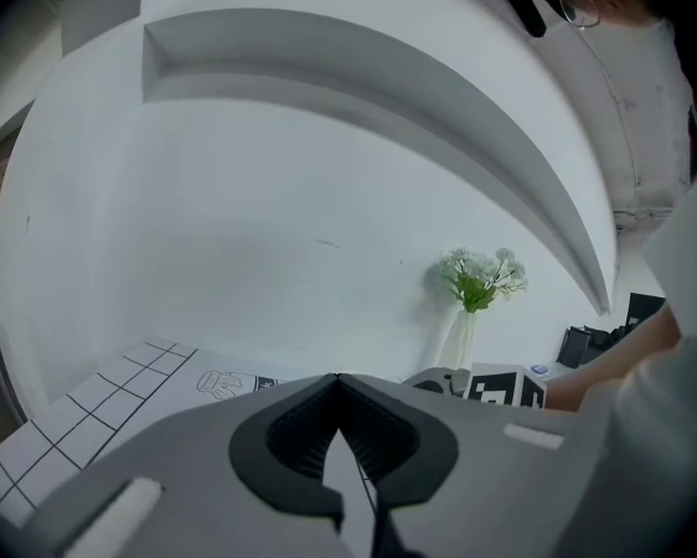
Question: The point at (439, 329) or the point at (247, 292), which one's closer?
Answer: The point at (247, 292)

Question: What's the distance from my viewpoint to the point at (443, 164), in inches? Roughly is fine.
Answer: 17 inches

Question: I'd like the distance from the camera to the point at (204, 373). I need it in inches. Roughly is fine.
Answer: 10 inches

